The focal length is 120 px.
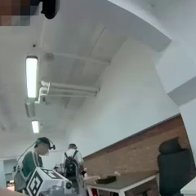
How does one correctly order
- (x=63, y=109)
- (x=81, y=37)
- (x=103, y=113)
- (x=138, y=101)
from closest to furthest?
1. (x=138, y=101)
2. (x=81, y=37)
3. (x=103, y=113)
4. (x=63, y=109)

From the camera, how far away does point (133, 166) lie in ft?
6.09

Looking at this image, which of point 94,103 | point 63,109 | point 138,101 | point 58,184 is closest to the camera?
point 58,184

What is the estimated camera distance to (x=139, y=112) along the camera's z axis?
1775 mm

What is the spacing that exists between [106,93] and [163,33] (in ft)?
5.40

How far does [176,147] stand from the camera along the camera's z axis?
1.04 metres

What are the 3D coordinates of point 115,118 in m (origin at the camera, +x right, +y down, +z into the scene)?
(0.325, 0.364, 2.282)

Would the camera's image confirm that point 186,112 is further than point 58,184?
Yes

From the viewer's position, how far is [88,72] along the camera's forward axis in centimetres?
289.2

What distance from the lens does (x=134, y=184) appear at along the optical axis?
1141mm

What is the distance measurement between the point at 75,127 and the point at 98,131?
166.9cm

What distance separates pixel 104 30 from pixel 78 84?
1445mm

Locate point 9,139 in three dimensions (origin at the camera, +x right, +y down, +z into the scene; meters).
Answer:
(-3.719, 1.444, 4.470)

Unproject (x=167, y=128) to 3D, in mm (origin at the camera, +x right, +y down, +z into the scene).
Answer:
(923, 362, 1437)

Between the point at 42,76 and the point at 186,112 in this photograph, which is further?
the point at 42,76

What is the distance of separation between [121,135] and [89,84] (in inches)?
63.46

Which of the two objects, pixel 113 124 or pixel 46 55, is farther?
pixel 113 124

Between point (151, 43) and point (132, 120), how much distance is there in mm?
1116

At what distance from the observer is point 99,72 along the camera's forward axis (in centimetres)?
290.4

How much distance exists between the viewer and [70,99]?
355.8cm

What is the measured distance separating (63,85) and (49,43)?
2.808ft

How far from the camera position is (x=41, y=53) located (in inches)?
83.21

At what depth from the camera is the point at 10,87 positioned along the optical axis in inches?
117.38
